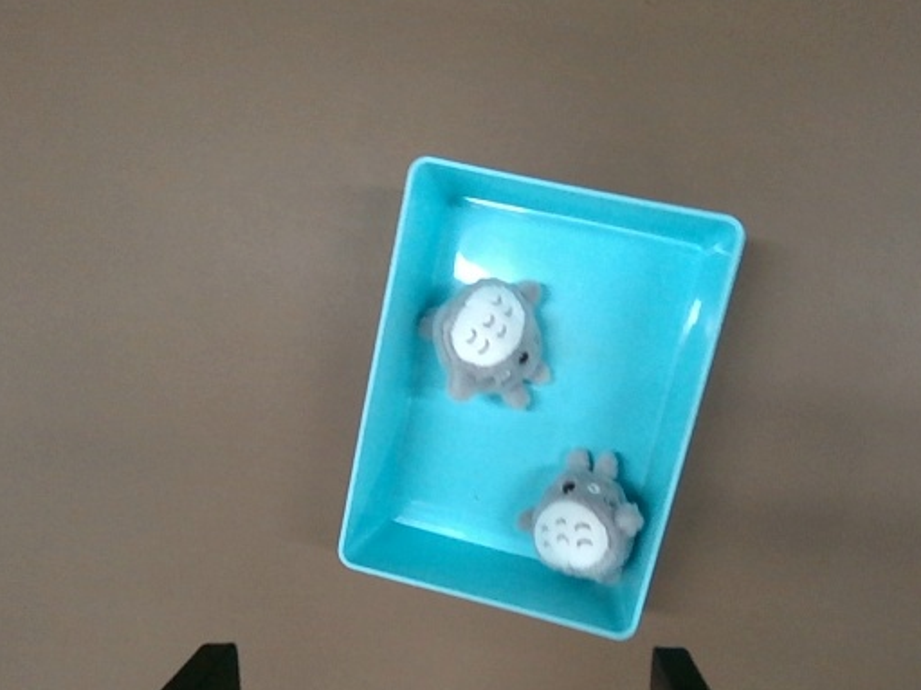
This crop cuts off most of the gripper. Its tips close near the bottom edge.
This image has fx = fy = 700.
The grey plush toy at (584, 525) right of the gripper? Return JSON.
=> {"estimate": true}
gripper pushed 7 inches where it points... still short of the grey plush toy at (584, 525)? Return JSON.
=> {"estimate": true}
